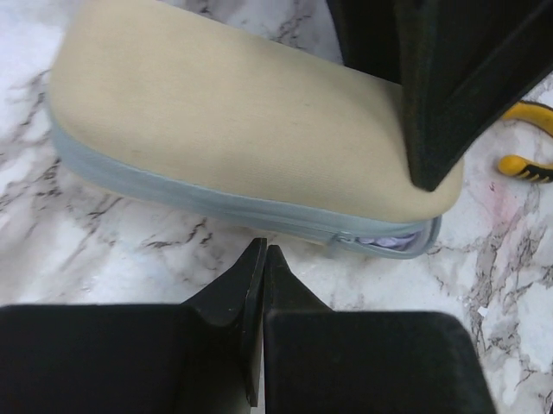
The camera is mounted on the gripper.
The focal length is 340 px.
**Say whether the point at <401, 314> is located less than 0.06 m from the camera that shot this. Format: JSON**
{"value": true}

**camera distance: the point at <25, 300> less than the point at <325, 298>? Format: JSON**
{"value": true}

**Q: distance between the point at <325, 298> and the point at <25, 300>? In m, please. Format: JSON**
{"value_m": 0.133}

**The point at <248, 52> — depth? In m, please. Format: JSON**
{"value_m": 0.124}

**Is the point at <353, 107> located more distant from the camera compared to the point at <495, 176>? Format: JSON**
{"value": false}

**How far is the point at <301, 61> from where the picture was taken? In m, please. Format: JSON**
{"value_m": 0.133}

